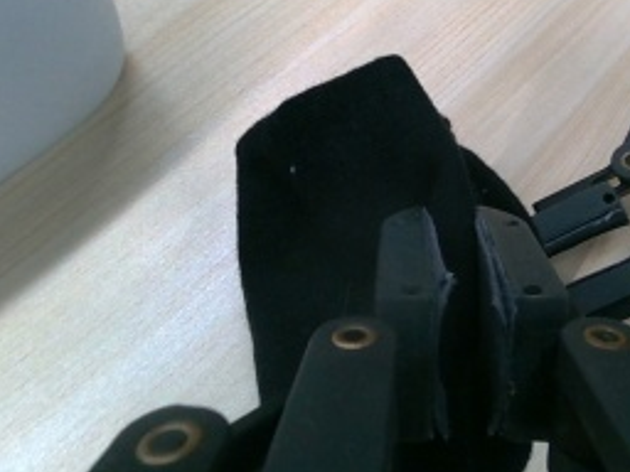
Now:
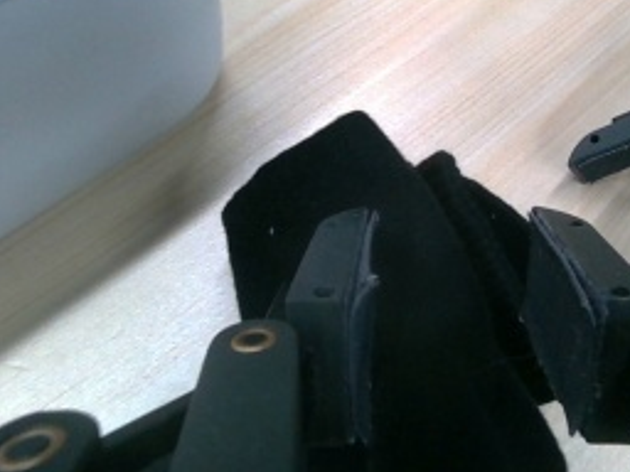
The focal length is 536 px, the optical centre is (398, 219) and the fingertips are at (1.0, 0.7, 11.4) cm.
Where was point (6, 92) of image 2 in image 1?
out of view
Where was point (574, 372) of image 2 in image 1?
[495, 370]
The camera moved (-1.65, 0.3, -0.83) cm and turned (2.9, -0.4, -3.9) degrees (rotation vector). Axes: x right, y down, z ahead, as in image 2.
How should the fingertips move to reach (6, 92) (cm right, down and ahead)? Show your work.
Match in image 1: out of view, so can't triangulate
Depth by eye ≈ 10.3 cm
Right of the camera = (x − centre x) × depth ÷ focal length = (6 − 398) × 10.3 ÷ 536 = -7.5 cm
Down from the camera = (y − centre y) × depth ÷ focal length = (92 − 219) × 10.3 ÷ 536 = -2.4 cm
From the fingertips = (right, down, depth) − fingertips = (-7.5, -2.4, 10.3) − (1.0, 0.7, 11.4) = (-8.5, -3.1, -1.1) cm
Between the fingers? no
